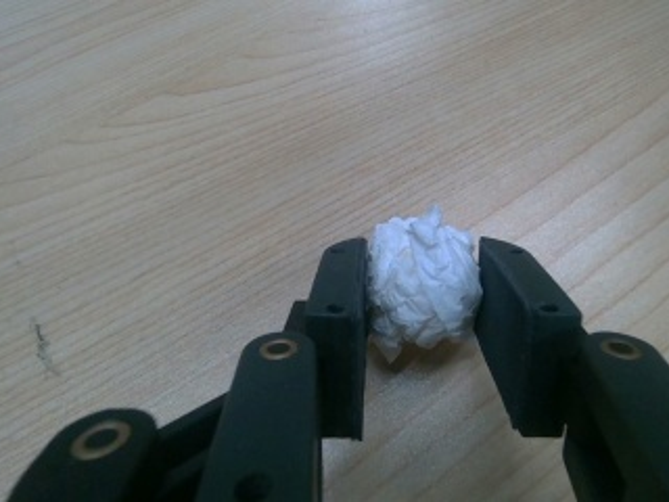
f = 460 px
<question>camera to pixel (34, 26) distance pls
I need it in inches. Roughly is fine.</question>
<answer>approximately 8 inches</answer>
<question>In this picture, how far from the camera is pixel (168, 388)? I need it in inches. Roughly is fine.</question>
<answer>approximately 5 inches</answer>
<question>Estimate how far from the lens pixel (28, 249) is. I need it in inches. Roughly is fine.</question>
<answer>approximately 6 inches</answer>
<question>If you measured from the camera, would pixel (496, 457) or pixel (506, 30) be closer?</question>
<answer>pixel (496, 457)</answer>
